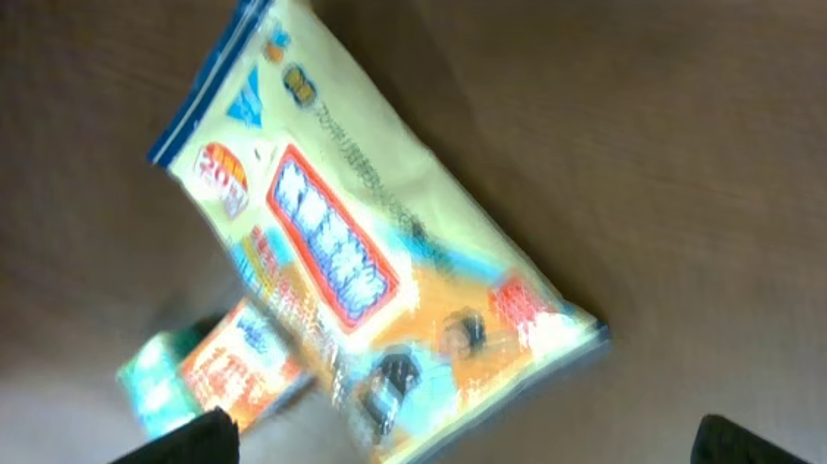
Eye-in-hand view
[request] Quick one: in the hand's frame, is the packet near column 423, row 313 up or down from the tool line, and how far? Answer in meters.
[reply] down: 0.034 meters
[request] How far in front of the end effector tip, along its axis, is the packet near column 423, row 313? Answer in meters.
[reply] about 0.107 meters
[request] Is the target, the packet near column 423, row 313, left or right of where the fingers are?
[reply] left
